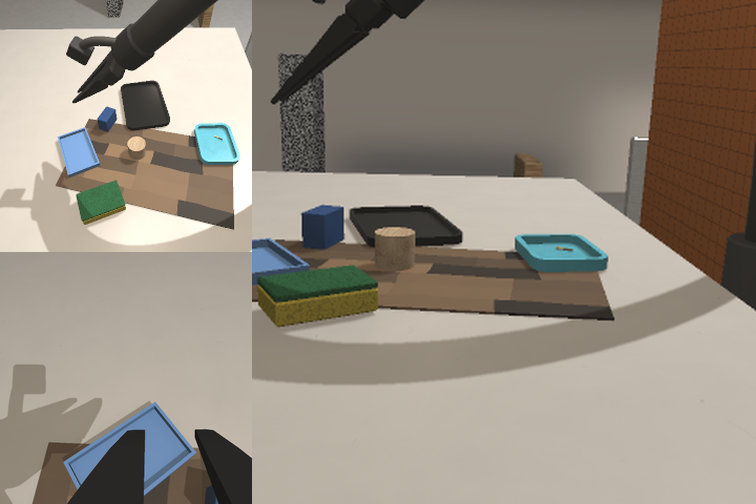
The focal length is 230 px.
Query: Between the point at (170,256) and the point at (135,343), which is further from where the shot was taken?
Result: It would be the point at (170,256).
Query: which one is more distant the point at (226,290) or the point at (230,403)
Result: The point at (226,290) sits farther back.
Query: Estimate the distance from the camera to the tray at (158,448). Answer in m.
Result: Around 0.267 m.
